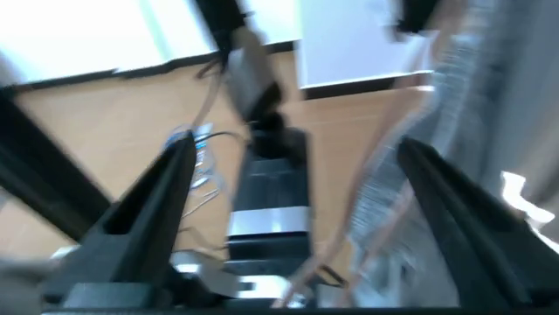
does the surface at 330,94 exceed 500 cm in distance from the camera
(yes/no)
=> No.
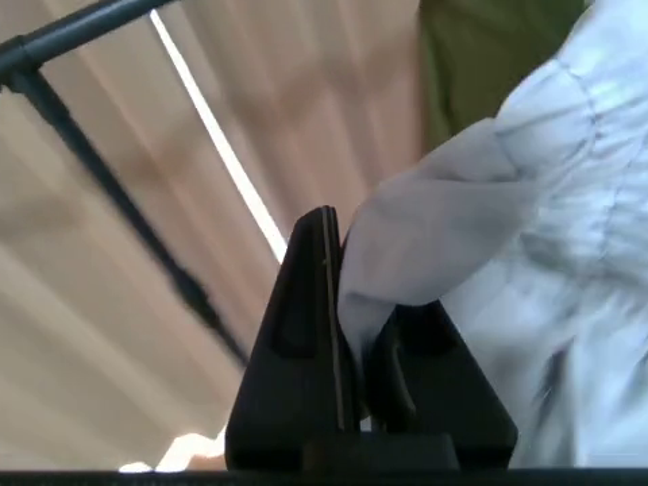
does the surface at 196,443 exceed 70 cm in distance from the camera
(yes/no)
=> Yes.
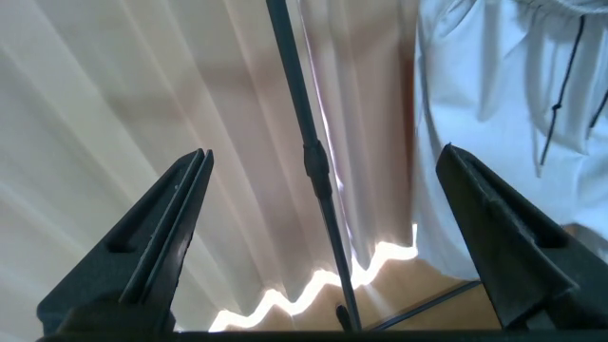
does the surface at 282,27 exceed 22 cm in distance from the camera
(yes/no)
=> Yes.
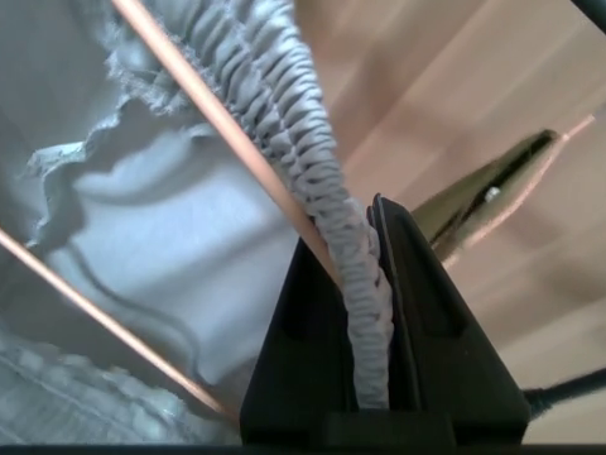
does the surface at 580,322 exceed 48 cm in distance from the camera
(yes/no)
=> Yes.
